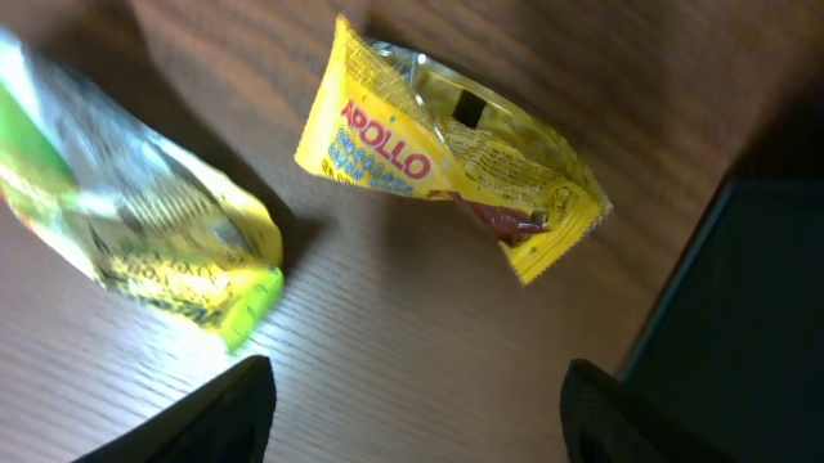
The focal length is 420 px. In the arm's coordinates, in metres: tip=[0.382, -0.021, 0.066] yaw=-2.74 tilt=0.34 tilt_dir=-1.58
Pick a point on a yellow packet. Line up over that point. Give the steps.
Yellow packet: pixel (416, 135)
Going straight down, the gripper lands at: (386, 287)
Gap right in the image ~ 0.006 m
Gap up in the image ~ 0.058 m
Image right, in the arm's axes = (cos(yaw), sin(yaw)) = (cos(-2.74), sin(-2.74)) = (-0.920, -0.391)
Image up, in the arm's axes = (-sin(yaw), cos(yaw)) = (0.391, -0.920)
Move = gap right * image right + gap up * image up = 0.006 * (-0.920, -0.391) + 0.058 * (0.391, -0.920) = (0.017, -0.056) m
Target = tip + move = (0.382, -0.021) + (0.017, -0.056) = (0.399, -0.077) m
Length of the move = sqrt(0.017**2 + (-0.056)**2) = 0.059 m
Lined up to begin with (within 0.02 m)? 0.059 >= 0.02, so no
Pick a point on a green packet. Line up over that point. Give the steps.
Green packet: pixel (149, 220)
Going straight down, the gripper lands at: (386, 287)
Gap right in the image ~ -0.080 m
Gap up in the image ~ 0.032 m
Image right, in the arm's axes = (cos(yaw), sin(yaw)) = (cos(-2.74), sin(-2.74)) = (-0.920, -0.391)
Image up, in the arm's axes = (-sin(yaw), cos(yaw)) = (0.391, -0.920)
Move = gap right * image right + gap up * image up = -0.080 * (-0.920, -0.391) + 0.032 * (0.391, -0.920) = (0.086, 0.002) m
Target = tip + move = (0.382, -0.021) + (0.086, 0.002) = (0.468, -0.019) m
Length of the move = sqrt(0.086**2 + 0.002**2) = 0.086 m
Lined up to begin with (within 0.02 m)? 0.086 >= 0.02, so no
